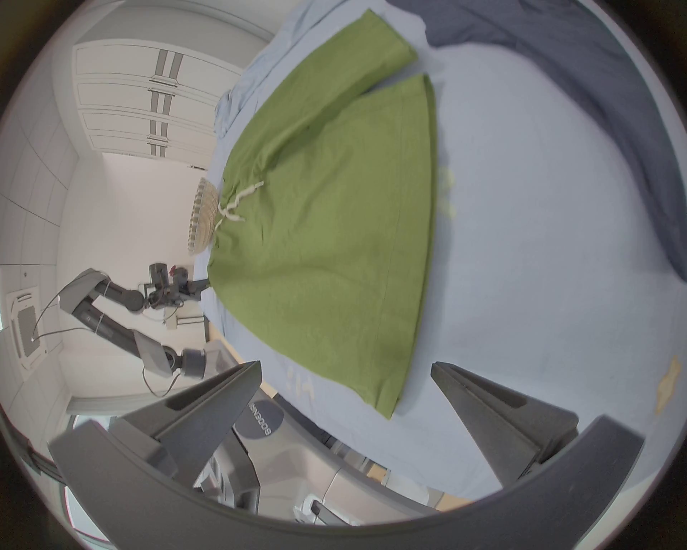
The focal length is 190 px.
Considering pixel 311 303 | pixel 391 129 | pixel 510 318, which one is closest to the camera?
pixel 510 318

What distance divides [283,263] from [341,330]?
0.108 m

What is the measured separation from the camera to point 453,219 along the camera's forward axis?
97 millimetres

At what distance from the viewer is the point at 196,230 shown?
1.435 feet

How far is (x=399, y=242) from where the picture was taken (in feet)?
0.373

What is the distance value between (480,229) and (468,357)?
0.072 metres

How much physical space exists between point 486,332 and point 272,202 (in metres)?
0.260

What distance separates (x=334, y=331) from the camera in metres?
0.141

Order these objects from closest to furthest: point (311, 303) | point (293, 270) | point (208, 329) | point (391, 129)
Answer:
point (391, 129) < point (311, 303) < point (293, 270) < point (208, 329)

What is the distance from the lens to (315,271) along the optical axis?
0.165 m

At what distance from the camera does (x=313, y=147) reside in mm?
172

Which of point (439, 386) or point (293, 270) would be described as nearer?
point (439, 386)

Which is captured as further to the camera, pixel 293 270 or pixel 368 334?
pixel 293 270

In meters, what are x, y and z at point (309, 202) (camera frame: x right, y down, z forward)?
(-0.034, -0.072, 0.177)

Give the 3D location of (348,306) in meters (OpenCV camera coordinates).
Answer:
(0.004, 0.023, 0.137)

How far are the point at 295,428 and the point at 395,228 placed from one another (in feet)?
0.919

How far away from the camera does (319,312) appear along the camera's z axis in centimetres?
15.4

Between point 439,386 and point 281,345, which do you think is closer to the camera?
point 439,386

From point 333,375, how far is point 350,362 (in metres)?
0.023

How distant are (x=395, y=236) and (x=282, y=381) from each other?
0.718 feet

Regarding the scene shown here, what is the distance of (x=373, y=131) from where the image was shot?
125mm

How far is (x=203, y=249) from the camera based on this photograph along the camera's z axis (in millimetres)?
515

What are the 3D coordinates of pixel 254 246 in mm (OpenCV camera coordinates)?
(-130, -41, 256)
